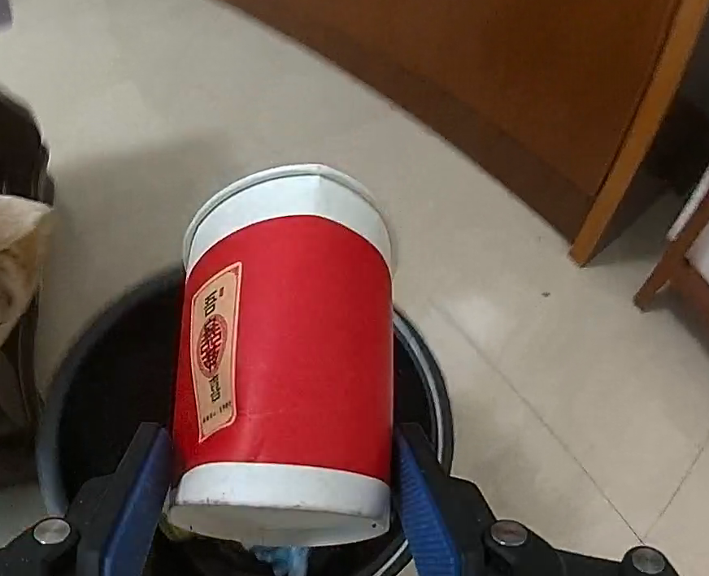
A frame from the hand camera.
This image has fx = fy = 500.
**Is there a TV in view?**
Nope

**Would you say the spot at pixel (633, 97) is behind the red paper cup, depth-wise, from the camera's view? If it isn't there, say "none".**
Yep

